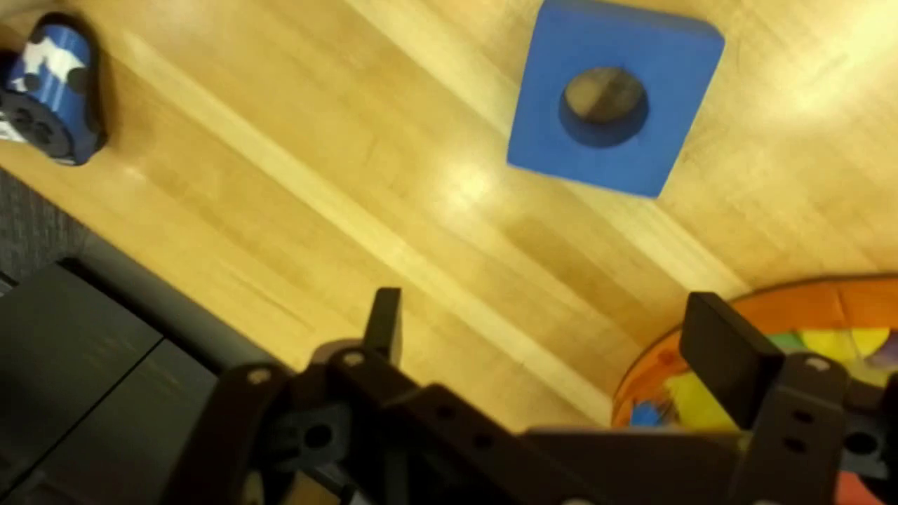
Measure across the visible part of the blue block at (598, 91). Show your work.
Actual size ≈ 7.4 cm
Opposite edges: (524, 75), (695, 113)
Size in pixels = √((695 - 524)² + (113 - 75)²) = 175 px
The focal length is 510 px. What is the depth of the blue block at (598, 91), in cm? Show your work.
Depth = focal length · actual size / size in pixels = 510 · 7.4 / 175 = 21.6 cm
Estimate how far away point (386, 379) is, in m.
0.106
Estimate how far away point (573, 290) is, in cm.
33.0
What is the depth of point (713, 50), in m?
0.202
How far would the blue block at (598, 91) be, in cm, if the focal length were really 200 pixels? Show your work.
Depth = focal length · actual size / size in pixels = 200 · 7.4 / 175 = 8.5 cm
